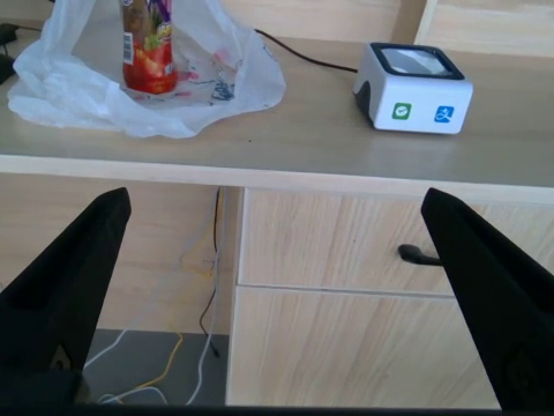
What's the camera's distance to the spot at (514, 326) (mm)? 86 mm
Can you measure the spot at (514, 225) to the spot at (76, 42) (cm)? 51.7 cm
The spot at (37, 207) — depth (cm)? 89.1 cm
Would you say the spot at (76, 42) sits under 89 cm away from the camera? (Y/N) Y
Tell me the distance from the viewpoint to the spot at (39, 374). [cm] 6.1 cm
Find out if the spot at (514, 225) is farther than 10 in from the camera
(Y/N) Y
